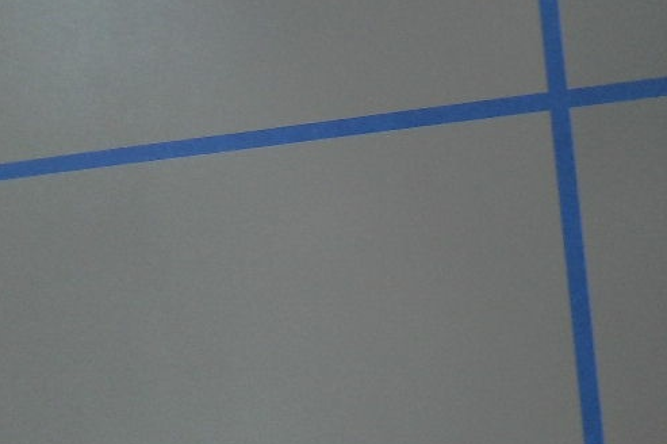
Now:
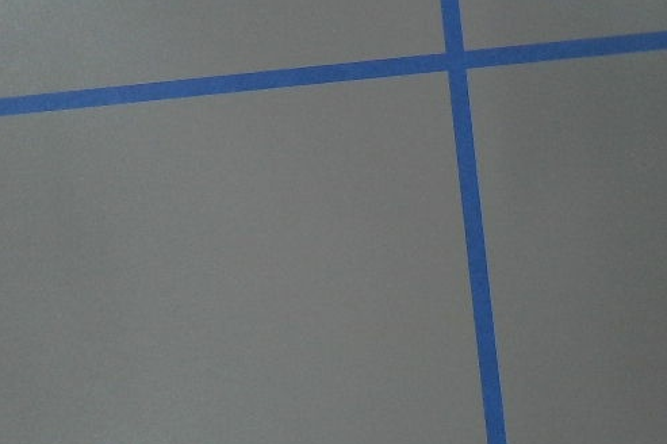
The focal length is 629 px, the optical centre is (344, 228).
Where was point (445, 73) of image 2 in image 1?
[547, 111]
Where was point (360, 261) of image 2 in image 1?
[462, 305]
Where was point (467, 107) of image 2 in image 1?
[571, 147]
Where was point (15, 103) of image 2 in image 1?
[128, 153]
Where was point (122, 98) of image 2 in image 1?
[227, 145]
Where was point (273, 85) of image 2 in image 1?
[373, 130]
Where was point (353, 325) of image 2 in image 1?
[456, 369]
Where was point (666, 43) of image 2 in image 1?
out of view
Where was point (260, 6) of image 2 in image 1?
[358, 51]
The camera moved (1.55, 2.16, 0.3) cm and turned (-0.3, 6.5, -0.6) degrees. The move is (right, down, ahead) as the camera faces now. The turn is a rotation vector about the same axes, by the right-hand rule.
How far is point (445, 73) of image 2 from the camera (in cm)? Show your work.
Same point in image 1: (547, 111)
Lens distortion: small
Without the rotation = (547, 111) rotated by (0.3, -6.5, 0.6) degrees = (472, 113)
Parallax in y = 113 − 73 = 40 px
Pixels from centre = 113 − 228 = -115 px
Depth = (focal length × move down − pixels from centre × move ahead) / parallax = (629 × 2.16 − (-115) × 0.3) / 40 = (1358.64 − (-34.5)) / 40 = 1393.14 / 40 = 34.8 cm
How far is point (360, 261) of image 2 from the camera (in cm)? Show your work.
Same point in image 1: (462, 305)
Lens distortion: small
Without the rotation = (462, 305) rotated by (0.3, -6.5, 0.6) degrees = (389, 301)
Parallax in y = 301 − 261 = 40 px
Pixels from centre = 301 − 228 = 73 px
Depth = (focal length × move down − pixels from centre × move ahead) / parallax = (629 × 2.16 − 73 × 0.3) / 40 = (1358.64 − 21.9) / 40 = 1336.74 / 40 = 33.4 cm
